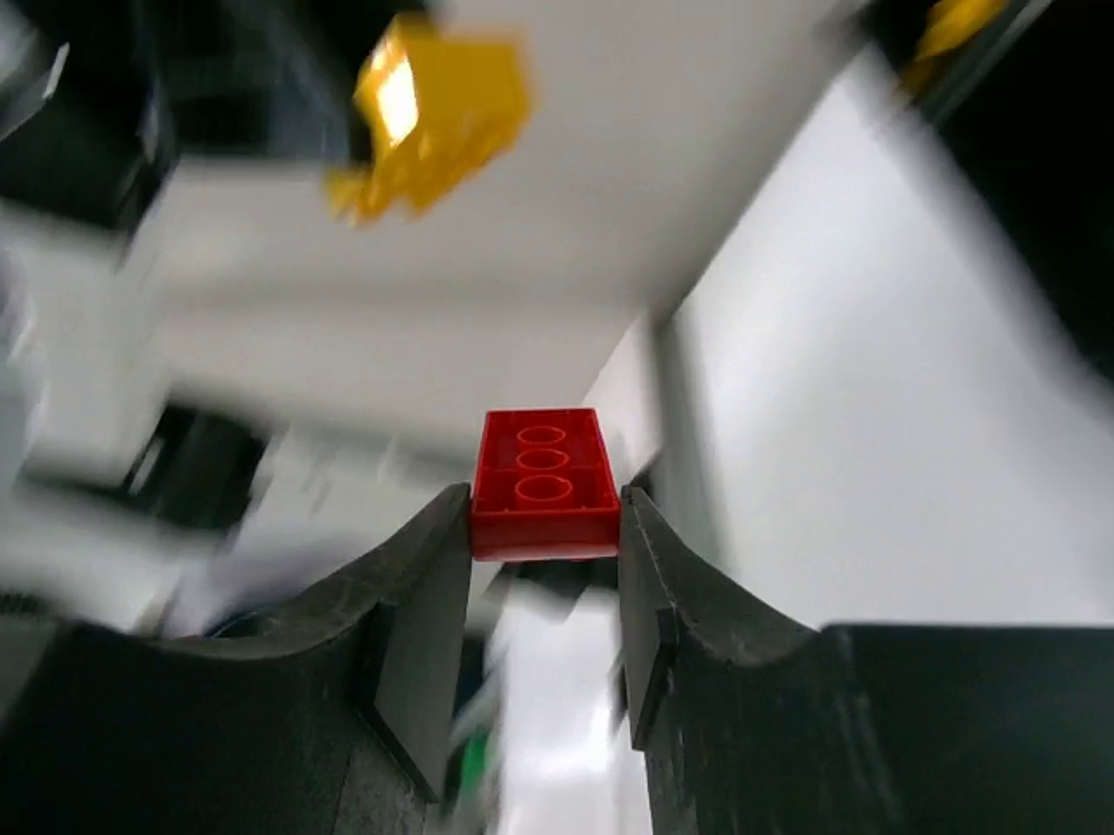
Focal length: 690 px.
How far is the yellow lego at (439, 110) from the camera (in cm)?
16.5
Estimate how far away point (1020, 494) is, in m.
0.294
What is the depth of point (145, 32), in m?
0.196
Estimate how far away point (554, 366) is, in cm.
82.7
